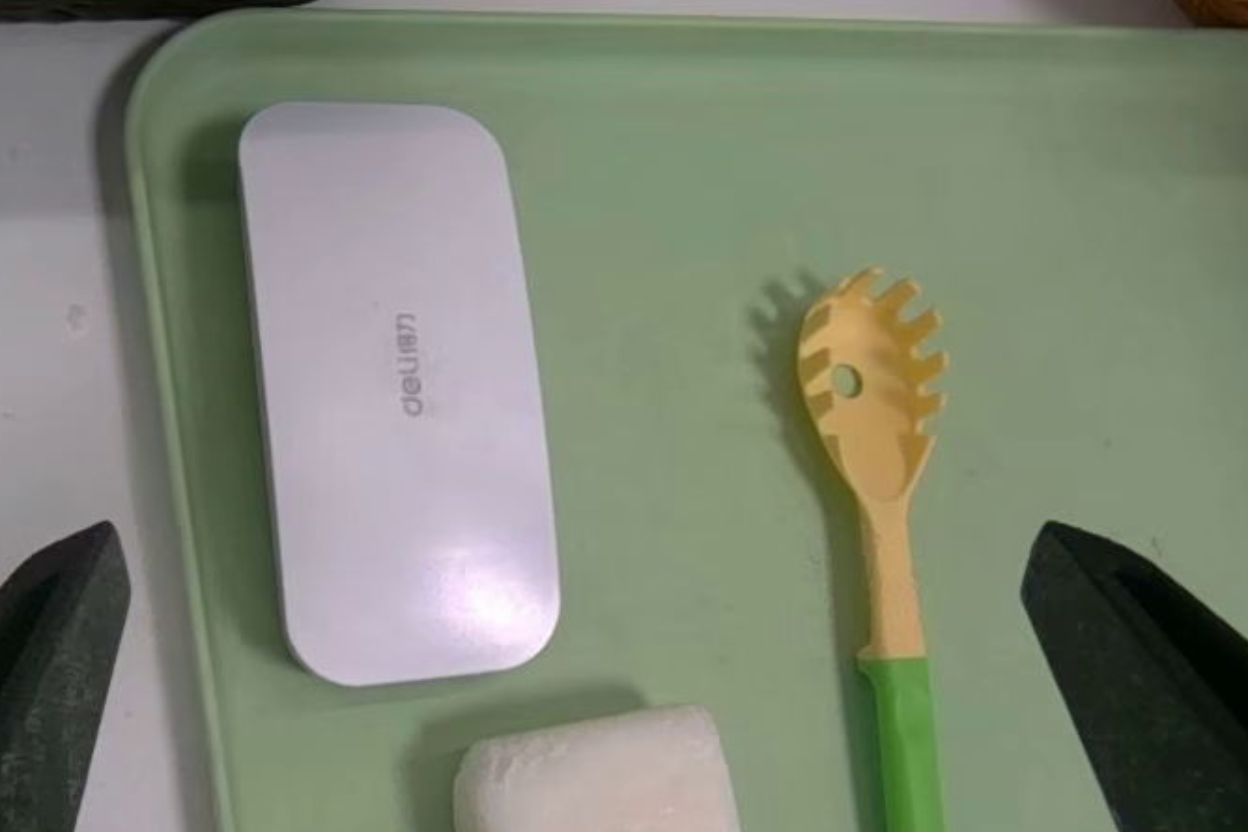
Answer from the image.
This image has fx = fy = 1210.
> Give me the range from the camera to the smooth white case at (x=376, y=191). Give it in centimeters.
26.5 centimeters
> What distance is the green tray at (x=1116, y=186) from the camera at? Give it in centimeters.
36.3 centimeters
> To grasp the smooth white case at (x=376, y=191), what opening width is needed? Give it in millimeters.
61 millimeters
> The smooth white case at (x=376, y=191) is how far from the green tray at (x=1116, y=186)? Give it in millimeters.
240 millimeters
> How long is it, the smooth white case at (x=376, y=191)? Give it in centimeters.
12.9 centimeters
